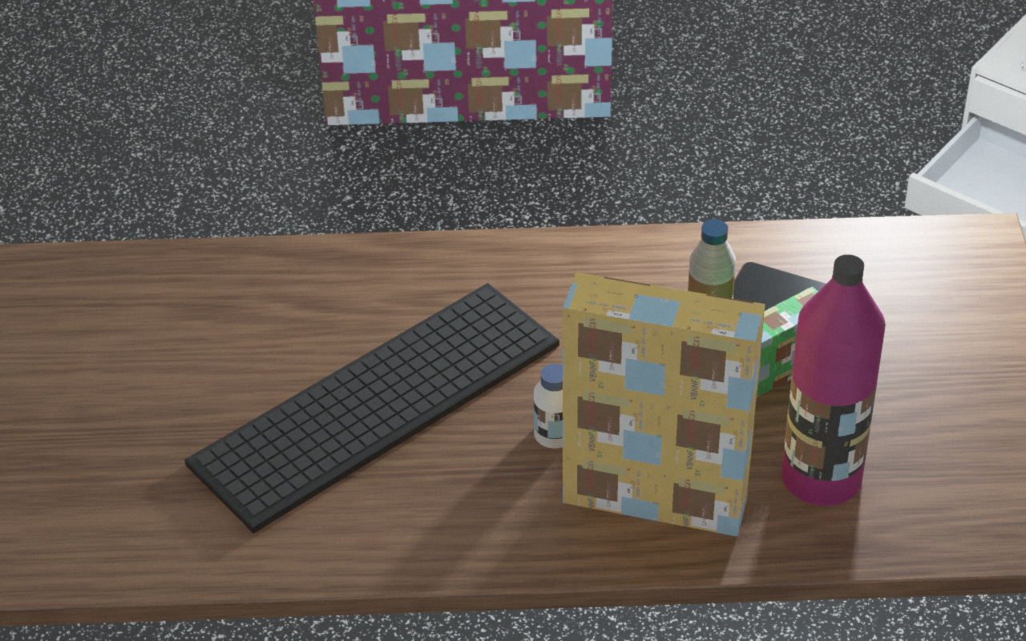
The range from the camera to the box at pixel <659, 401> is 2.08 metres.
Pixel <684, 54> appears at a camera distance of 4.31 metres.
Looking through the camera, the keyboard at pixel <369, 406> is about 2.31 metres away.
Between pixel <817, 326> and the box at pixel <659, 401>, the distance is 0.18 metres.
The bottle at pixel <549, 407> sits 2.24 metres from the camera.
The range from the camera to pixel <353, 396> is 2.33 metres.
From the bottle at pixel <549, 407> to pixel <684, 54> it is 2.20 metres.
